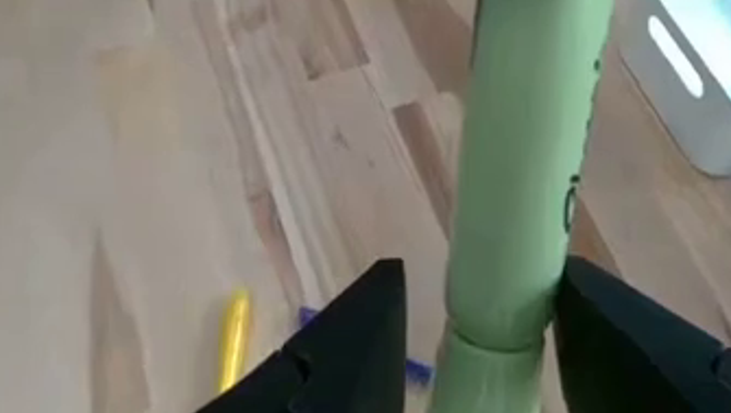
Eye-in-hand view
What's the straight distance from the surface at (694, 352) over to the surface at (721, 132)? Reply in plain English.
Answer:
The distance from the surface at (694, 352) to the surface at (721, 132) is 36.1 centimetres.
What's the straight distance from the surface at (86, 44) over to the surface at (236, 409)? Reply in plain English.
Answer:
The distance from the surface at (86, 44) to the surface at (236, 409) is 48.9 centimetres.
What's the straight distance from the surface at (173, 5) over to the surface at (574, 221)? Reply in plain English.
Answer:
The distance from the surface at (173, 5) to the surface at (574, 221) is 31.7 centimetres.
